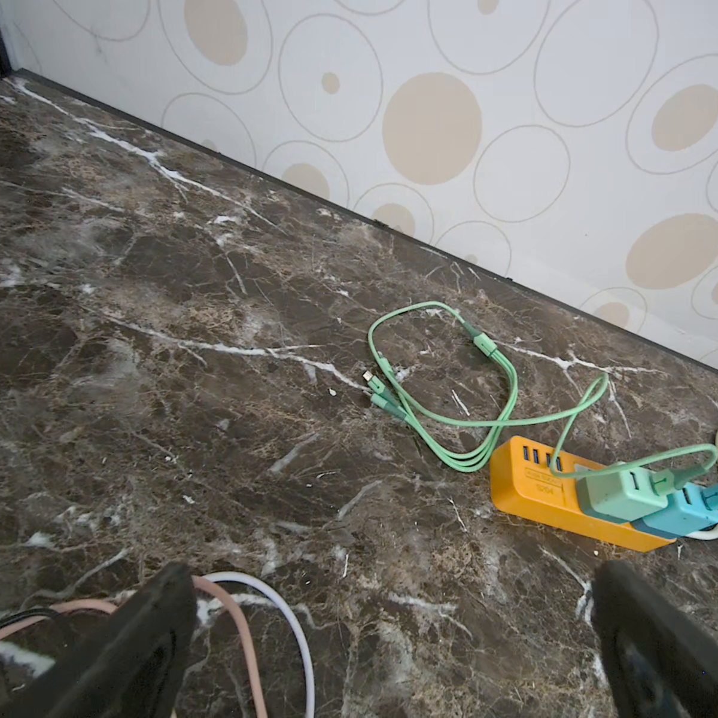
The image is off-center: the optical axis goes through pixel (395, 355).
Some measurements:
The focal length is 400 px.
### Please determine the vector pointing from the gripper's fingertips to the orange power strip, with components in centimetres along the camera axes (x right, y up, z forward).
(10.5, -4.4, 20.8)

